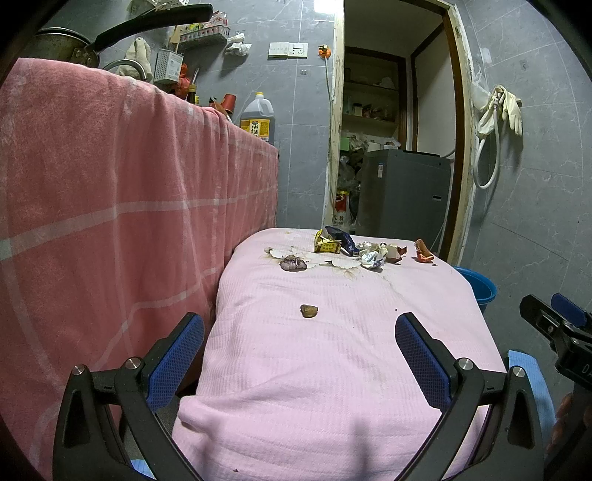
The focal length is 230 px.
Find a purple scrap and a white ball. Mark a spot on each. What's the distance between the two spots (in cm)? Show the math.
Purple scrap: pixel (293, 263), depth ≈ 35.6 cm
White ball: pixel (372, 259), depth ≈ 38.3 cm
Offset across the image ≈ 13.7 cm
Depth offset = 38.3 − 35.6 = 2.7 cm
Distance = √(offset across the image² + depth offset²) = √(13.7² + 2.7²) = 14.0 cm
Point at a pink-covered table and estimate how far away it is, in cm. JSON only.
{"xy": [333, 363], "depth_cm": 19.6}
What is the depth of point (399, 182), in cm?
123.8
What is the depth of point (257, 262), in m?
0.39
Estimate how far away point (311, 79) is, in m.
0.77
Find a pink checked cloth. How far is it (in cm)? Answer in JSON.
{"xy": [130, 207], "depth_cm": 15.4}
